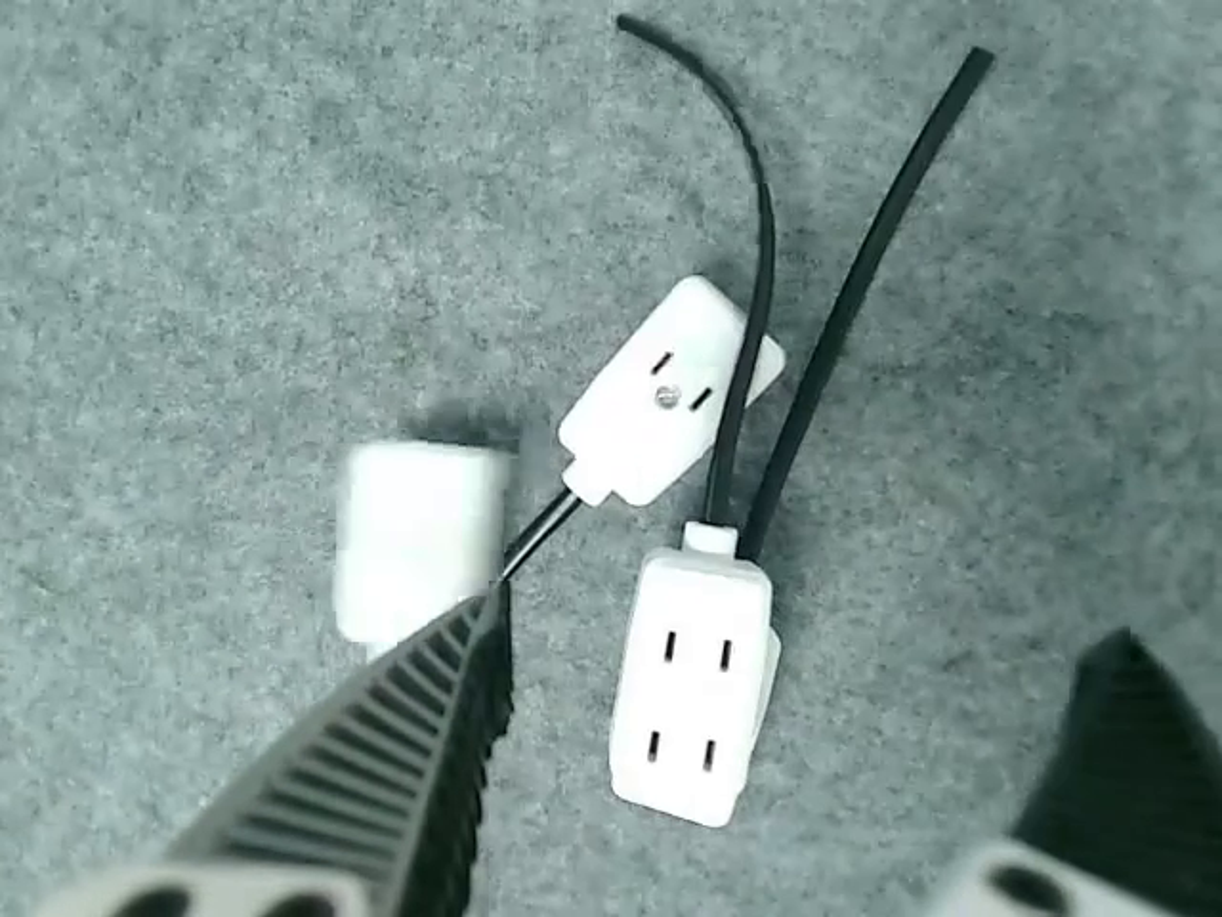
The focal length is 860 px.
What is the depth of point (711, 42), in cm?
20.3
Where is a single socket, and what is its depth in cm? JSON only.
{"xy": [669, 392], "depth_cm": 19.4}
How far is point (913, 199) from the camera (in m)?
0.205
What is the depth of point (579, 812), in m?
0.230
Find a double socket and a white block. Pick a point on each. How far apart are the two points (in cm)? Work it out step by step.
Double socket: at (695, 694), depth: about 18.1 cm
White block: at (419, 535), depth: about 20.0 cm
Offset in the image plane: about 7.0 cm
Depth offset = 20.0 - 18.1 = 1.9 cm
Distance = sqrt(offset in the image plane^2 + depth offset^2) = sqrt(7.0^2 + 1.9^2) = 7.3 cm
